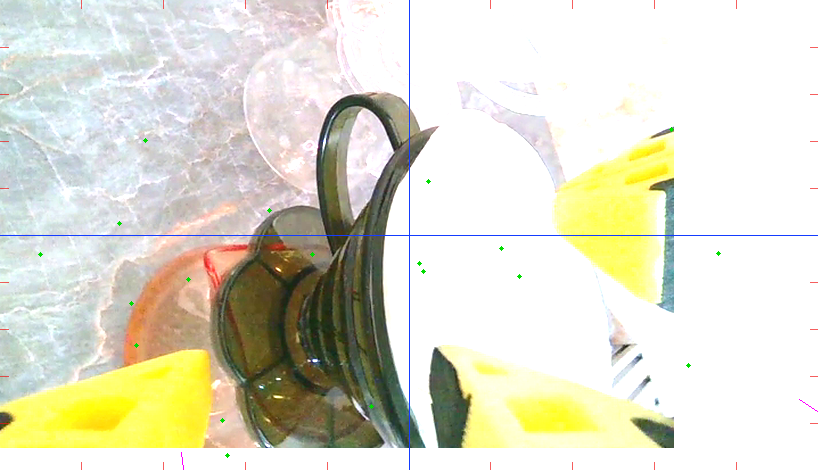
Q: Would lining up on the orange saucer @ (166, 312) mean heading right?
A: No
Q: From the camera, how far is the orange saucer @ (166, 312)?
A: Approx. 0.224 m
